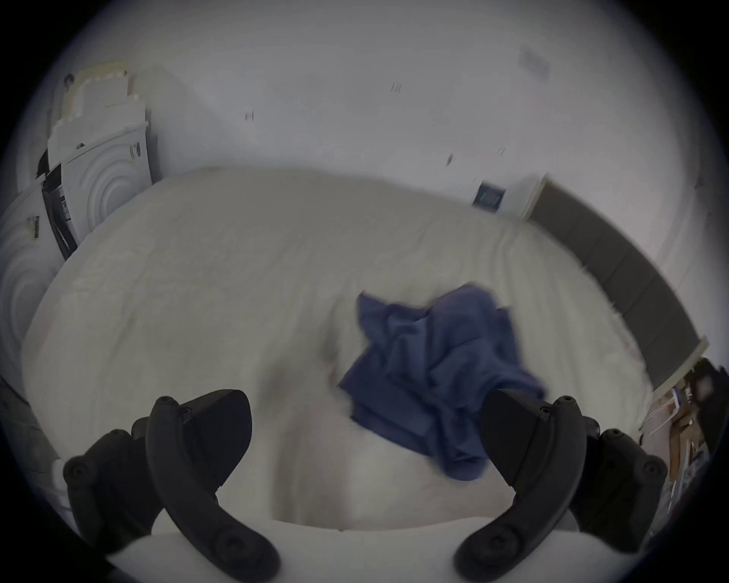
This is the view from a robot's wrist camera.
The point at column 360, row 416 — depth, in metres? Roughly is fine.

Approx. 0.20m.

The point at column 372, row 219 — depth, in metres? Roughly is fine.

Approx. 0.52m.

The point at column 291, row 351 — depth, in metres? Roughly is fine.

Approx. 0.24m.

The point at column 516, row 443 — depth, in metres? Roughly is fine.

Approx. 0.05m.

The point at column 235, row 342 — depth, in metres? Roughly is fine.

Approx. 0.23m.

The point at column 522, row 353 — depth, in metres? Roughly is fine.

Approx. 0.30m.

